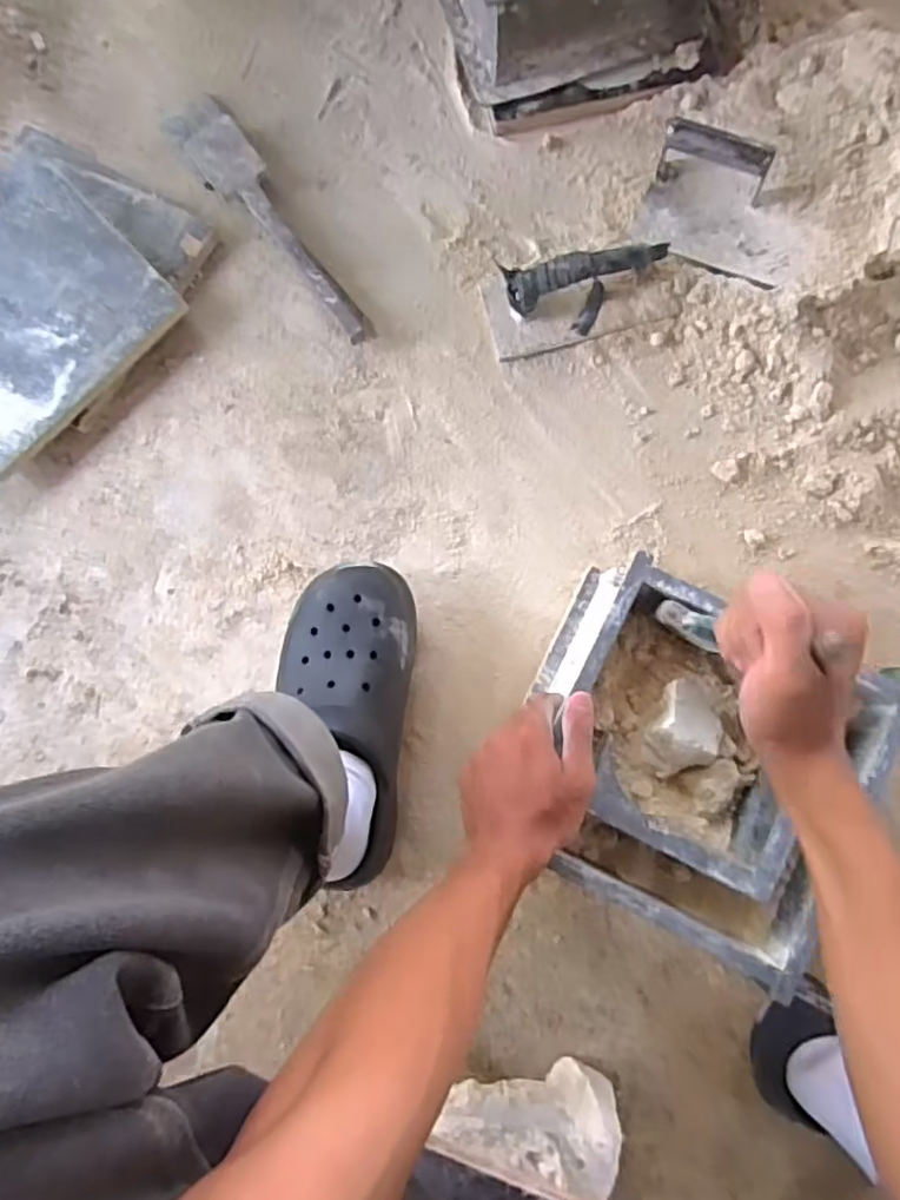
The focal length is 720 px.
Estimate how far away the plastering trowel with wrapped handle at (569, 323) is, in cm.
68.0
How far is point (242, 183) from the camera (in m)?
0.708
